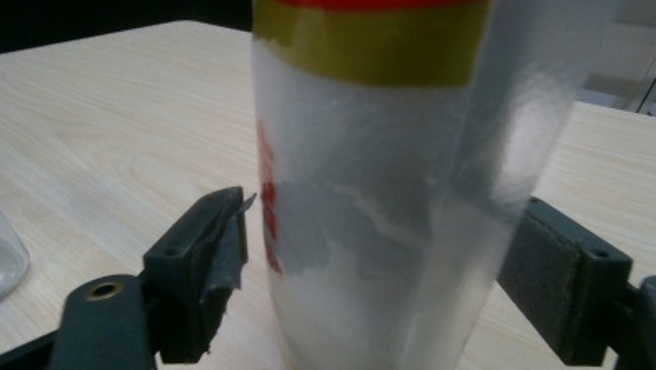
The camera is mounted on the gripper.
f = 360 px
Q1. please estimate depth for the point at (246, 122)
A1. 0.333 meters, roughly.

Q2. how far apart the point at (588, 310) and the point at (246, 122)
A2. Approximately 0.304 meters.

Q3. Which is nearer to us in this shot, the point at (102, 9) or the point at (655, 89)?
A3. The point at (102, 9) is closer.

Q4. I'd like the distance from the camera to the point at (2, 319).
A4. Looks like 0.162 meters.

